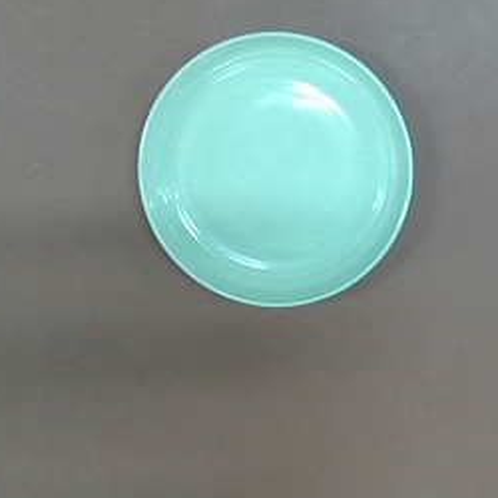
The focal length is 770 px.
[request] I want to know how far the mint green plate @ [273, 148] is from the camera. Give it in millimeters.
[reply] 575 mm
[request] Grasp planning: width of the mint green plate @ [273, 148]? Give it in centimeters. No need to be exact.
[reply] 20 cm
